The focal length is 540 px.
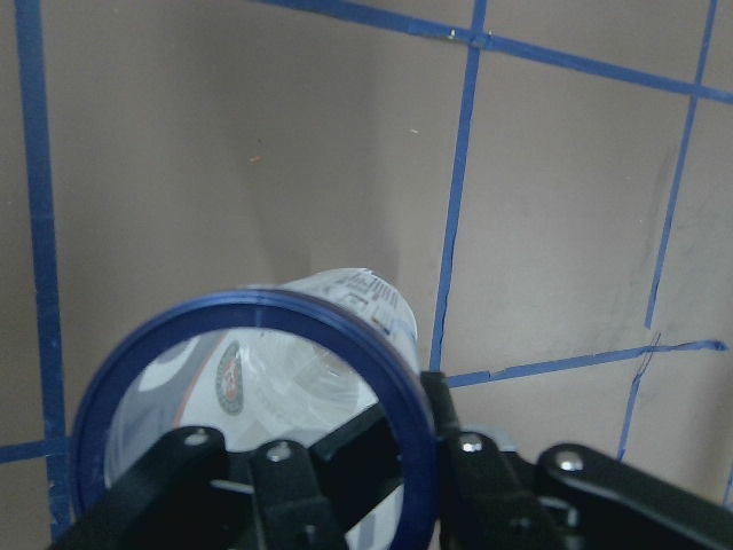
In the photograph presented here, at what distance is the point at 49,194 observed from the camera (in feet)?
0.824

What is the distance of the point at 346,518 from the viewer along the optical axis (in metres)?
0.083

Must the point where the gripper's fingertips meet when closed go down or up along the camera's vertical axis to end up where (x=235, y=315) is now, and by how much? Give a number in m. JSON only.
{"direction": "up", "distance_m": 0.028}

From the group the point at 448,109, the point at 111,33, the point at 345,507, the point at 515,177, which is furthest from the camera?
the point at 515,177

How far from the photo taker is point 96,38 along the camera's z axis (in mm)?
245

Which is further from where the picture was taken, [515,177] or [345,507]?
[515,177]

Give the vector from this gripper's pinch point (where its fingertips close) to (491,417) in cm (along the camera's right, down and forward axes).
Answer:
(8.2, 7.9, 27.5)

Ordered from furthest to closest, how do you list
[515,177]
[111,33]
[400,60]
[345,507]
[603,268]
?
[603,268]
[515,177]
[400,60]
[111,33]
[345,507]

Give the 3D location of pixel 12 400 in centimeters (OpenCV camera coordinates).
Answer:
(-18.1, 6.3, 26.5)

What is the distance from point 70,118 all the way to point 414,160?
0.191m

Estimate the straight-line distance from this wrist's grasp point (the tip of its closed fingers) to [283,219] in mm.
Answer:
178

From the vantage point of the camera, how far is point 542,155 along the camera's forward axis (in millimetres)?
392

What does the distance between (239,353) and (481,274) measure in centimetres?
23.9

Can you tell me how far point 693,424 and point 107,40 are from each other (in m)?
0.653

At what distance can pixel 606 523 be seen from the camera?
0.327 feet

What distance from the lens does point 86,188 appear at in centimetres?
25.8

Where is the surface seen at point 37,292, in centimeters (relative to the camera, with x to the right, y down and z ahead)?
(-16.4, 1.0, 25.9)

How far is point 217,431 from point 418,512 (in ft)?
0.162

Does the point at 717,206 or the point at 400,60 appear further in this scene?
the point at 717,206

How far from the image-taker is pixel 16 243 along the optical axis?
25.0 centimetres

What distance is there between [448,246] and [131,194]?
0.664 feet

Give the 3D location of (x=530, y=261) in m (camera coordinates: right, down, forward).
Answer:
(0.119, -0.009, 0.412)

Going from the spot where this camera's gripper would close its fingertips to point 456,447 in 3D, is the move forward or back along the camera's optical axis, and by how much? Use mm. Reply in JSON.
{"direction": "back", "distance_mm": 42}

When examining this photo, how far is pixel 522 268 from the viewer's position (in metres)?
0.410

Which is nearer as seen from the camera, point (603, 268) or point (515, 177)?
point (515, 177)

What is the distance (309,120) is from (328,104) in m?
0.014

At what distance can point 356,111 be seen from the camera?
1.032 ft
